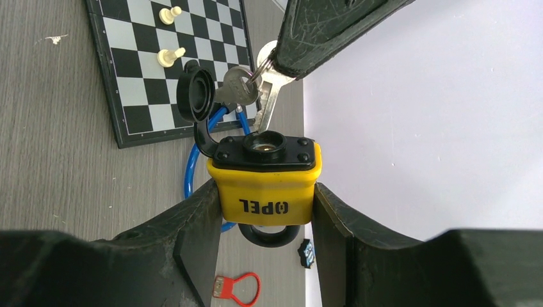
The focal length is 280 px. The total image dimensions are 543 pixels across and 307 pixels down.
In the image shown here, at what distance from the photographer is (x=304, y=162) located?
0.11m

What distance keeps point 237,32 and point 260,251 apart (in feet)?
1.48

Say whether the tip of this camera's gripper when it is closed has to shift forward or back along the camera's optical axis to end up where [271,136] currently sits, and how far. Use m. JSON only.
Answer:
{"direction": "back", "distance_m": 0.024}

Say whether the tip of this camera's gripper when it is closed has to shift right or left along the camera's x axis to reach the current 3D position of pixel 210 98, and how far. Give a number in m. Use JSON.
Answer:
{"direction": "left", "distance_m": 0.023}

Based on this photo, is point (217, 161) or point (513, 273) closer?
point (513, 273)

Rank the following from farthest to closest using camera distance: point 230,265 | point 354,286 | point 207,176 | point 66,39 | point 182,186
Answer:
point 230,265, point 207,176, point 182,186, point 66,39, point 354,286

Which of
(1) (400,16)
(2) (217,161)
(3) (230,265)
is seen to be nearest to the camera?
(2) (217,161)

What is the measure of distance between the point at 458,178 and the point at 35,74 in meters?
0.76

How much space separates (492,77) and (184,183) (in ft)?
2.23

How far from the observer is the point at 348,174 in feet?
2.47

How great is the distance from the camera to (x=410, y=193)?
66.7cm

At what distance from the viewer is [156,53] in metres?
0.38

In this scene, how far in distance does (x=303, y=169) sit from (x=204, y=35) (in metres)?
0.43

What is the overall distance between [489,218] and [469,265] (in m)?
0.71

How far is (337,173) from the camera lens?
0.77 metres

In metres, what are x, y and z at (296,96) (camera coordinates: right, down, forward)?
(0.065, -0.164, 0.783)

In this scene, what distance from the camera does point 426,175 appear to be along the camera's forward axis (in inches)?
25.73

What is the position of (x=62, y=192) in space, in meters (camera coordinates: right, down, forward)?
(-0.228, 0.041, 0.296)

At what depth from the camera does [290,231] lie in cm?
14.1

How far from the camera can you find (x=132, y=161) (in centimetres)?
36.5

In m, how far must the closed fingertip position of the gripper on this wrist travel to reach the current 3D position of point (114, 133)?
0.26

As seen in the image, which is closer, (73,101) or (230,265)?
(73,101)

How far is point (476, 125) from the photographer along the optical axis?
24.01 inches

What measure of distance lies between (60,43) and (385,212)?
701mm

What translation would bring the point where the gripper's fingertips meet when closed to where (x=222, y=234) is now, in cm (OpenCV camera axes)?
(-8.8, 12.7, 34.7)

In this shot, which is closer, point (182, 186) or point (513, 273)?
point (513, 273)

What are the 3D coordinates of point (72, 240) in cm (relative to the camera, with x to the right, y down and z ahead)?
(-2.9, 1.2, 3.9)
